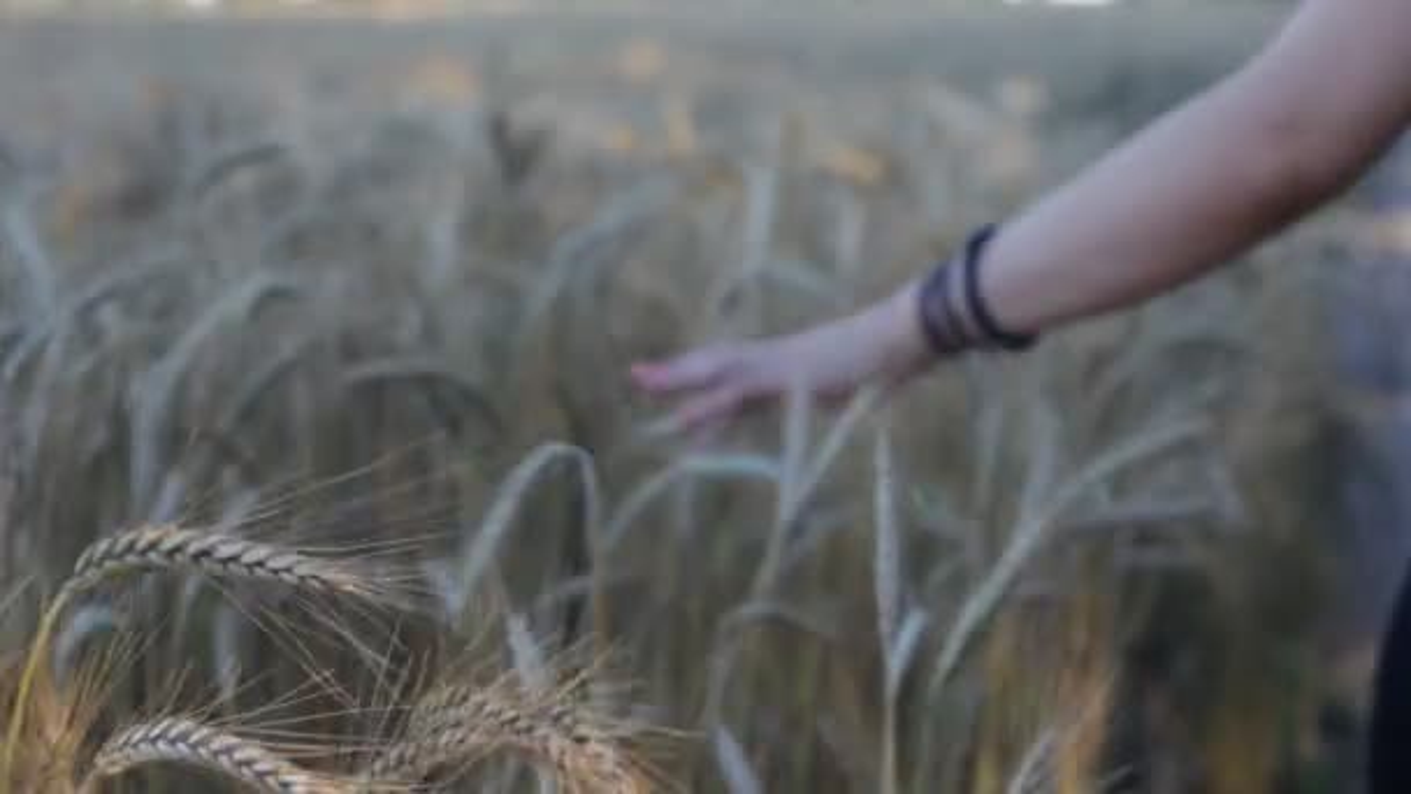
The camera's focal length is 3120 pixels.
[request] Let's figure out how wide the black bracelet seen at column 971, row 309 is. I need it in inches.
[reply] 2.6 in or so.
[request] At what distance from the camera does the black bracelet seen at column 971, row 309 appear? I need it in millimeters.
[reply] Roughly 1742 mm.
